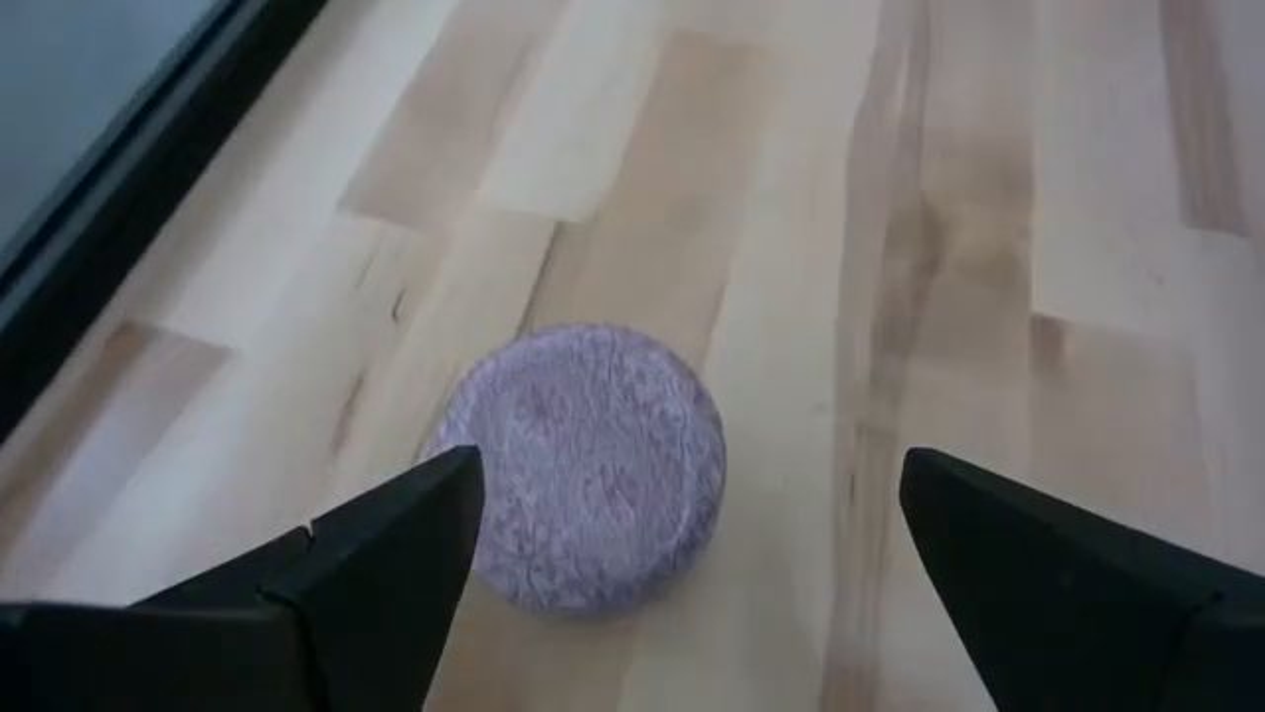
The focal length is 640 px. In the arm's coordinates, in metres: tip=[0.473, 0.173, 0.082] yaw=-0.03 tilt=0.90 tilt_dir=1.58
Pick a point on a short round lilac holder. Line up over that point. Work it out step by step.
Short round lilac holder: pixel (582, 469)
Spot straight below the gripper: (695, 504)
Gap right in the image ≈ -0.021 m
Gap up in the image ≈ 0.006 m
Image right, in the arm's axes = (cos(yaw), sin(yaw)) = (cos(-0.03), sin(-0.03)) = (1.000, -0.030)
Image up, in the arm's axes = (-sin(yaw), cos(yaw)) = (0.030, 1.000)
Move = gap right * image right + gap up * image up = -0.021 * (1.000, -0.030) + 0.006 * (0.030, 1.000) = (-0.021, 0.007) m
Goal = tip + move = (0.473, 0.173) + (-0.021, 0.007) = (0.452, 0.180) m
Distance to move = sqrt((-0.021)^2 + 0.007^2) = 0.022 m
Lined up before the move (within 0.02 m)? 0.022 >= 0.02, so no
